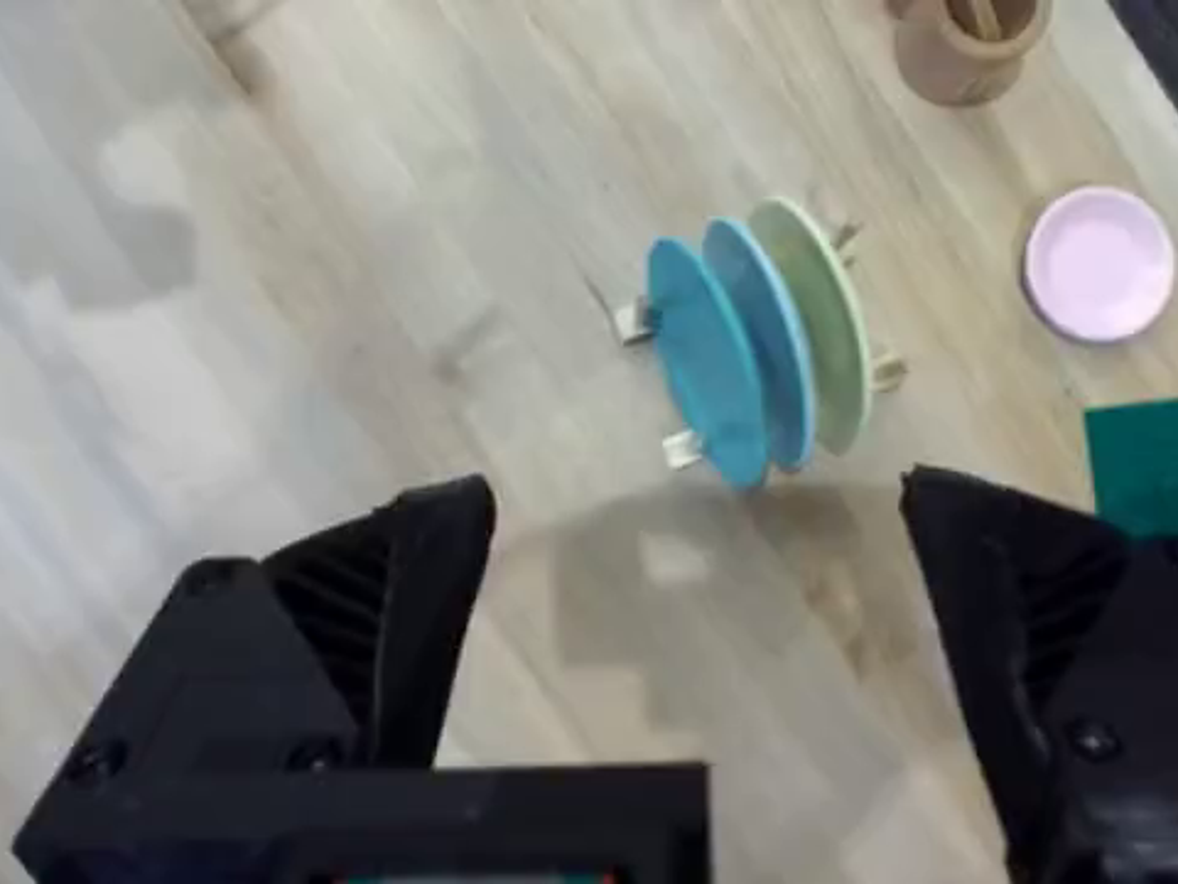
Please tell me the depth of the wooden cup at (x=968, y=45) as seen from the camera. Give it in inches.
~16.3 inches

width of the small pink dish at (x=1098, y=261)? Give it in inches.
~3.2 inches

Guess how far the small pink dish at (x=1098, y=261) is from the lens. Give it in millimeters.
~468 millimeters

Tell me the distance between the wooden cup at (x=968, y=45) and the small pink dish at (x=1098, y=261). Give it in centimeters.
~13.4 centimeters

